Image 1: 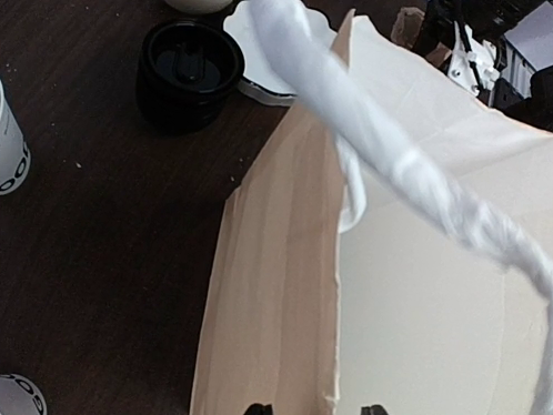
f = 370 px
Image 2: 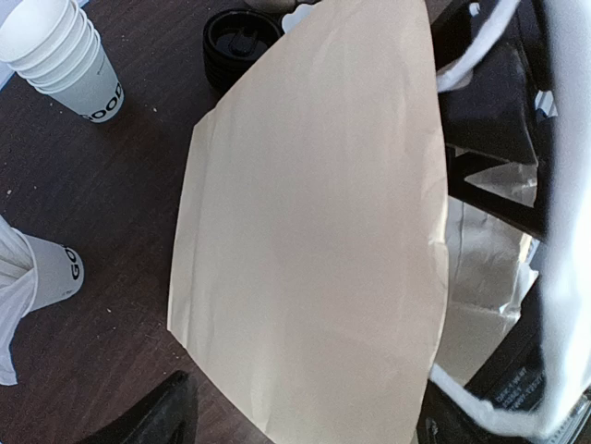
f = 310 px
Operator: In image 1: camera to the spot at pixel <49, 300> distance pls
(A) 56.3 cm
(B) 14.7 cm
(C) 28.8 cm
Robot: C
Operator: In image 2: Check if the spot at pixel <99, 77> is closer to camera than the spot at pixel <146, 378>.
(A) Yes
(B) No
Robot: A
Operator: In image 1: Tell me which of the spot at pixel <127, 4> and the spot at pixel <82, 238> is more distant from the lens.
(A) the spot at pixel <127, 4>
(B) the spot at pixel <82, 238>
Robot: A
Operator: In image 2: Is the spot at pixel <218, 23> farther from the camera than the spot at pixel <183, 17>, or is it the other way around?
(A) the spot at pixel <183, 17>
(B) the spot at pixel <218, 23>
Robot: A
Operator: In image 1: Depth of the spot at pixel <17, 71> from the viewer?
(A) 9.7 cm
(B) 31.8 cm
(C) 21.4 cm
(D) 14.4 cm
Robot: B
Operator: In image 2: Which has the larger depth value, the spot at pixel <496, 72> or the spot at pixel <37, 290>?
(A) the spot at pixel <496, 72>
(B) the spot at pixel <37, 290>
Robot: B
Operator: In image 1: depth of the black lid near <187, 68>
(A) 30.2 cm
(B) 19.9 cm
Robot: A
